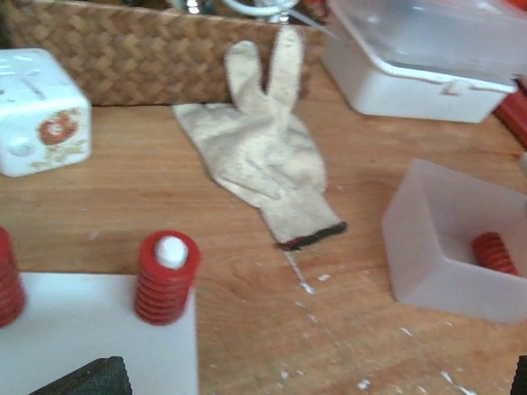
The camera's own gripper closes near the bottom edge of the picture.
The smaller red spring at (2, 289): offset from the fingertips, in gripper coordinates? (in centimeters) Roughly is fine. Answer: left: 14, down: 3, forward: 8
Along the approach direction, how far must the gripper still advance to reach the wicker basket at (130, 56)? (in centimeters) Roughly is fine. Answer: 26
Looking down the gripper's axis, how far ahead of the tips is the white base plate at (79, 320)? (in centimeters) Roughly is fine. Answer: 10
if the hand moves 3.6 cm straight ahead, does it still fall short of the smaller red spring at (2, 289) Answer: yes
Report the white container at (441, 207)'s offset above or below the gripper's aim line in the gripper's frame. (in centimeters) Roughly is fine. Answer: down: 7
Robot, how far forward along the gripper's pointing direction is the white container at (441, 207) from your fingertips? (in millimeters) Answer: 279
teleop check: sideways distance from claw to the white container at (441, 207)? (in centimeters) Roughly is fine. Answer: right: 11
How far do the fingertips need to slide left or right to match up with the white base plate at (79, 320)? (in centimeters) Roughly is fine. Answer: left: 13
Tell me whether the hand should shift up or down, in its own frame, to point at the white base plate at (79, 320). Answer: down
